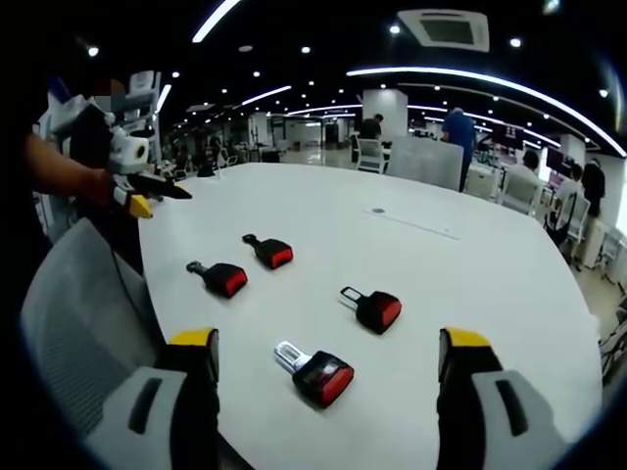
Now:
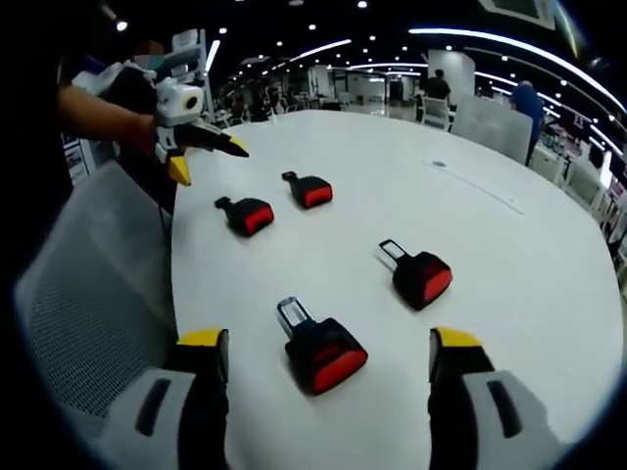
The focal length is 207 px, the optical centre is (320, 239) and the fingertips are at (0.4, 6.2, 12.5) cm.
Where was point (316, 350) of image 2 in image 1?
[317, 373]
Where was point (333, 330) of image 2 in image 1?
[324, 358]
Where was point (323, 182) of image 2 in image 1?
[284, 245]
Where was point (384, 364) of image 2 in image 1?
[366, 377]
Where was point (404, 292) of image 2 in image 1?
[366, 323]
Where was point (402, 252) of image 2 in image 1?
[359, 294]
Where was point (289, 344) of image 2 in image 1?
[293, 375]
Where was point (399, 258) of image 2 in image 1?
[357, 300]
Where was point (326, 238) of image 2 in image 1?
[296, 292]
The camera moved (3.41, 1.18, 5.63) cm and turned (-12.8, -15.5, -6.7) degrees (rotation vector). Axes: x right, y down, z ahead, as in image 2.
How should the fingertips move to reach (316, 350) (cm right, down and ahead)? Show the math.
Same point in image 1: (317, 373)
Lens distortion: too large to triangulate
Depth by eye ≈ 12.6 cm
Right of the camera ≈ -0.3 cm
Down from the camera ≈ 7.5 cm
From the fingertips = (right, down, depth) - fingertips = (-0.3, 7.5, 12.6) - (0.4, 6.2, 12.5) = (-0.7, 1.3, 0.1) cm
Between the fingers? maybe
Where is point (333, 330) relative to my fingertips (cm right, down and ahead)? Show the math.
Same point in image 1: (324, 358)
Lens distortion: too large to triangulate
Depth by eye ≈ 13.7 cm
Right of the camera ≈ 0.9 cm
Down from the camera ≈ 6.5 cm
From the fingertips = (right, down, depth) - fingertips = (0.9, 6.5, 13.7) - (0.4, 6.2, 12.5) = (0.5, 0.3, 1.2) cm
Between the fingers? maybe
